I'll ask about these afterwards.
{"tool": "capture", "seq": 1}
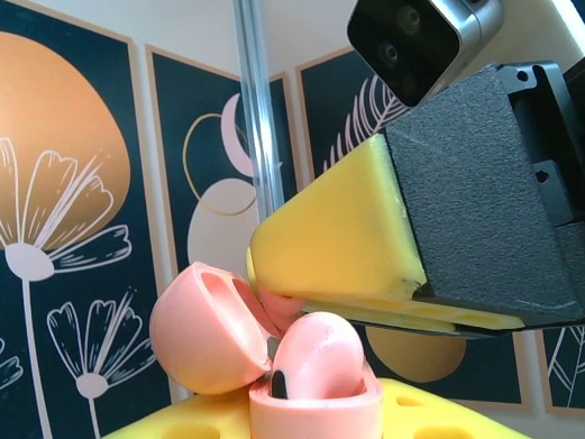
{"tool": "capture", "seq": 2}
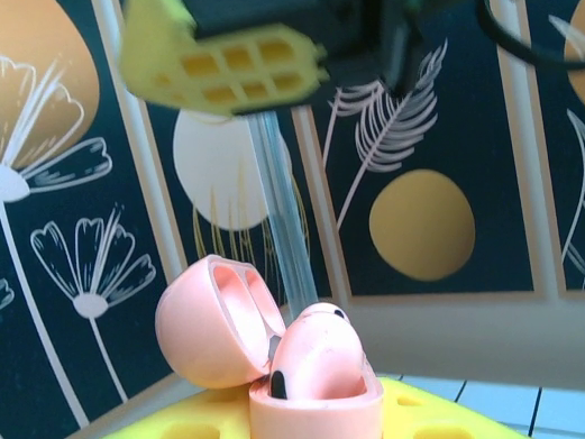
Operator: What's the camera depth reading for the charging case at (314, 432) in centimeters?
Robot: ~6.0 cm
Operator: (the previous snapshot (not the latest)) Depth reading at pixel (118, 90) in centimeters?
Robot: ~65.9 cm
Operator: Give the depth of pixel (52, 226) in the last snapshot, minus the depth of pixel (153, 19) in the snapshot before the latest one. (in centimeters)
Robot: -20.3 cm
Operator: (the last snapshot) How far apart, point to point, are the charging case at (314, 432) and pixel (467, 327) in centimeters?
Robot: ~70.5 cm
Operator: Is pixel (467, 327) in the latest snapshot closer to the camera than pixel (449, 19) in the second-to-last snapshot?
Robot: no
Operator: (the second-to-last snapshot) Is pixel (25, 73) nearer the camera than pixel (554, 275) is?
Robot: no
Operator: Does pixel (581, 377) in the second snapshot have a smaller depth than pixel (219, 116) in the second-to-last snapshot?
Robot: yes
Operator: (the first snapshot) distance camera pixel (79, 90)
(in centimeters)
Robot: ~60.9 cm
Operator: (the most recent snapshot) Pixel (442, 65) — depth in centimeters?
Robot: ~64.1 cm
